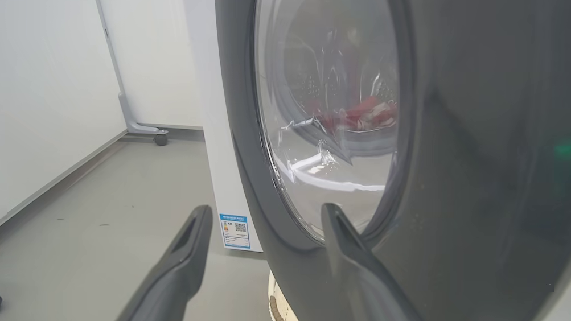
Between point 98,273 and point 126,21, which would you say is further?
point 126,21

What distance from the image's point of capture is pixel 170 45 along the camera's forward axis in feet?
3.143

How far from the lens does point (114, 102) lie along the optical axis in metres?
1.062

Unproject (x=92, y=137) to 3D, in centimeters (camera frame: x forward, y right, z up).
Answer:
(96.3, -70.5, 8.3)

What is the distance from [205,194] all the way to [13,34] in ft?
2.219

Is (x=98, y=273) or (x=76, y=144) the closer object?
(x=98, y=273)

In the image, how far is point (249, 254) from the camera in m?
0.665

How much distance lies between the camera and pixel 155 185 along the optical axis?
92.0cm

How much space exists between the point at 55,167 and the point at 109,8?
578 mm

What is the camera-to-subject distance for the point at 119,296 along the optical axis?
1.814 ft

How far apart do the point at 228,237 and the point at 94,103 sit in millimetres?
755

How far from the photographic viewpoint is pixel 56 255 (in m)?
0.646

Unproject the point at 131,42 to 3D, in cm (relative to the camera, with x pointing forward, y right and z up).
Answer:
(97.7, -56.3, 43.2)

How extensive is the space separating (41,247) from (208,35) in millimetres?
717

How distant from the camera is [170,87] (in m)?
1.046

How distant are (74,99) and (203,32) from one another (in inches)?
28.94

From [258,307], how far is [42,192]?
753 millimetres

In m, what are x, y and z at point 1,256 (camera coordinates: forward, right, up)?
(0.630, -0.729, -0.246)

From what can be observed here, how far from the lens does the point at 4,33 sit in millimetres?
627

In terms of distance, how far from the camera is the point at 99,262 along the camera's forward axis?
2.079 ft

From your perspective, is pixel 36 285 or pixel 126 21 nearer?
pixel 36 285
